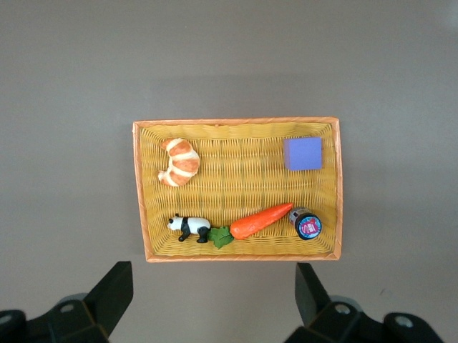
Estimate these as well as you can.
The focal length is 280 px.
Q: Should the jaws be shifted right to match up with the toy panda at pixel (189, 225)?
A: no
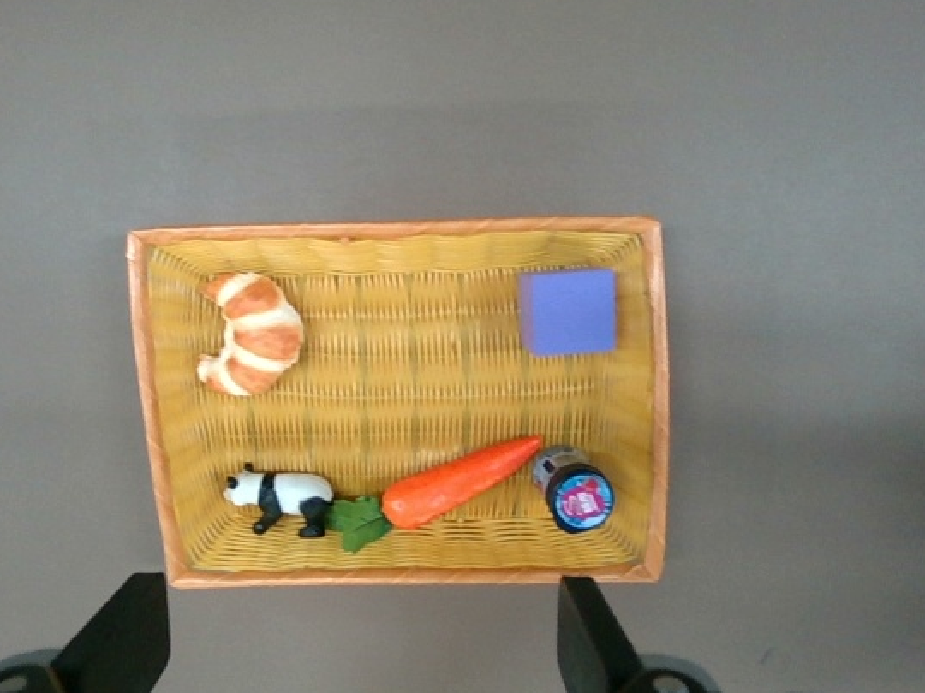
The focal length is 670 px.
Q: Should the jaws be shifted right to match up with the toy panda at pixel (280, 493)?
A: no
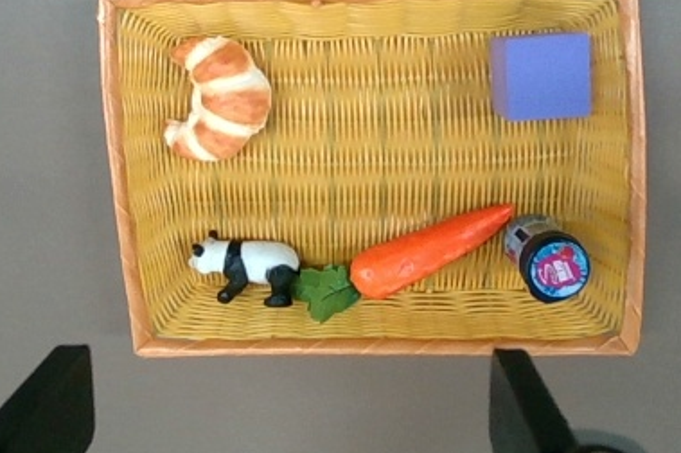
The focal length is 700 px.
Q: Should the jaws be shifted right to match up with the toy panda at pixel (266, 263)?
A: no
